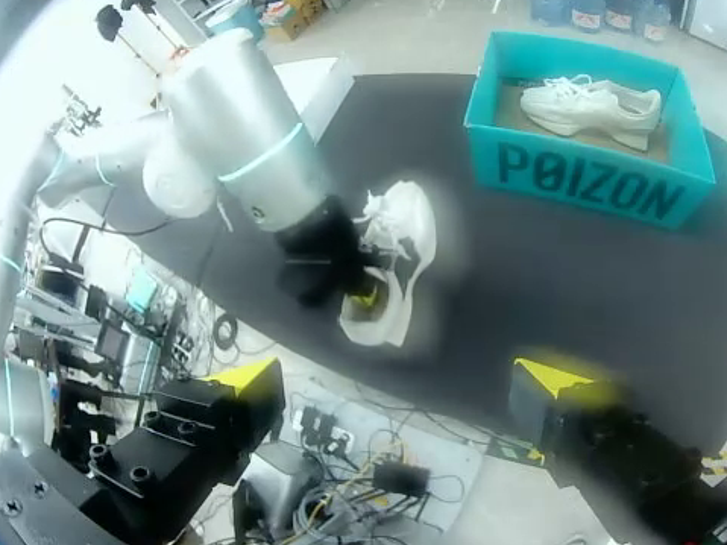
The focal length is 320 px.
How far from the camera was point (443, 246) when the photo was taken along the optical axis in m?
0.531

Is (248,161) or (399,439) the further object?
(399,439)

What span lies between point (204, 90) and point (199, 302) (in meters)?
1.901

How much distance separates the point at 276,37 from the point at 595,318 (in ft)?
11.649

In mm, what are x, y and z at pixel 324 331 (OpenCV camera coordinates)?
(-72, 107, 572)

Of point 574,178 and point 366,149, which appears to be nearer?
point 574,178

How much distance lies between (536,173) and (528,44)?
0.947 feet

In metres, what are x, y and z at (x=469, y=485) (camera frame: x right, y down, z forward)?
(0.351, 0.774, 0.921)

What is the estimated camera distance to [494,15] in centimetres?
168.7

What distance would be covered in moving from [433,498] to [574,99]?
1.258m

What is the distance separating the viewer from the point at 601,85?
385 mm

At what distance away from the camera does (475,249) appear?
1.663 feet

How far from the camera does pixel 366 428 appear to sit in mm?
1114

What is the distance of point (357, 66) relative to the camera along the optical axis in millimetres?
1999

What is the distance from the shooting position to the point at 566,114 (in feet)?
1.472

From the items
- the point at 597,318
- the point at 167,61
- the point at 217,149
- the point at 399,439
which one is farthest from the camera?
the point at 167,61

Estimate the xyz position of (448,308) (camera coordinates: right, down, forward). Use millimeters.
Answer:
(134, 59, 497)

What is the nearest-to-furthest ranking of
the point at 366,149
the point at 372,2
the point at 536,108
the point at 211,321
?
the point at 536,108 < the point at 366,149 < the point at 211,321 < the point at 372,2

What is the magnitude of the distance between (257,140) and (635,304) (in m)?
0.554

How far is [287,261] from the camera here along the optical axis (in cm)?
36.3

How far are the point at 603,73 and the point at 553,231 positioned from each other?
358 mm

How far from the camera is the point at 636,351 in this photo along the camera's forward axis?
13.73 inches

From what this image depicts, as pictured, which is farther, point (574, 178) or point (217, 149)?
point (574, 178)
